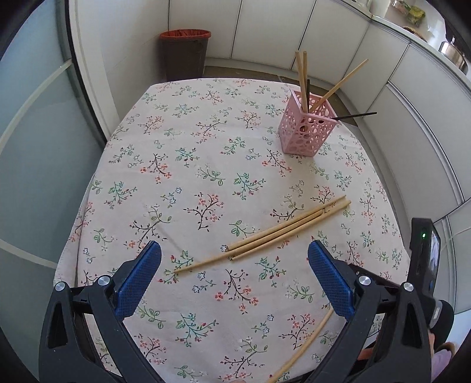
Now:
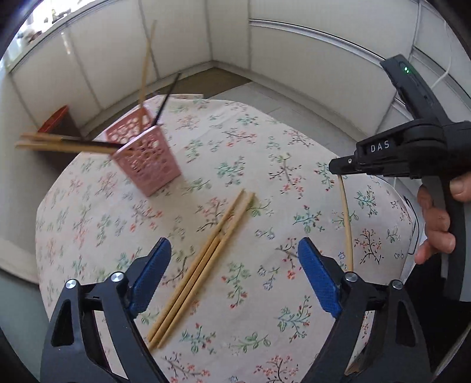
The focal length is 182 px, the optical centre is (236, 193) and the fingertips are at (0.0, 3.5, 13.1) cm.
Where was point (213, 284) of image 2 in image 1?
[305, 237]
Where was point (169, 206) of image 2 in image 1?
[298, 170]
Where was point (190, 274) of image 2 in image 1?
[293, 221]
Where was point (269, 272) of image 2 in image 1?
[337, 252]
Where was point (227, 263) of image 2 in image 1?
[319, 230]
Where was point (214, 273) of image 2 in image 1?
[309, 230]
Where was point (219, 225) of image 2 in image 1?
[324, 205]
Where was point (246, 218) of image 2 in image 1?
[340, 213]
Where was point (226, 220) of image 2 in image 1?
[329, 205]
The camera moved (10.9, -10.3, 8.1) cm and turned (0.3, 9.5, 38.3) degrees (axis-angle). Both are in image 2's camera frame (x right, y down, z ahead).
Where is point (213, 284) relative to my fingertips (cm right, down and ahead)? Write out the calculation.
Same point in image 1: (305, 237)
Lens distortion: too large to triangulate
Depth ≈ 19.1 cm
Right of the camera ≈ -2.6 cm
Down from the camera ≈ 10.6 cm
Offset = (right, down, depth) − fingertips = (-2.6, 10.6, 19.1) − (0.0, 3.5, 13.1) = (-2.6, 7.1, 6.0) cm
Is that point where the fingertips would close? no
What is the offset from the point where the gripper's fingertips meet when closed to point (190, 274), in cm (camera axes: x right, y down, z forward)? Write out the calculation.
Same point in image 1: (293, 221)
Lens distortion: too large to triangulate
Depth ≈ 19.3 cm
Right of the camera ≈ -5.4 cm
Down from the camera ≈ 9.5 cm
Offset = (right, down, depth) − fingertips = (-5.4, 9.5, 19.3) − (0.0, 3.5, 13.1) = (-5.4, 6.0, 6.2) cm
Is that point where the fingertips would close? no
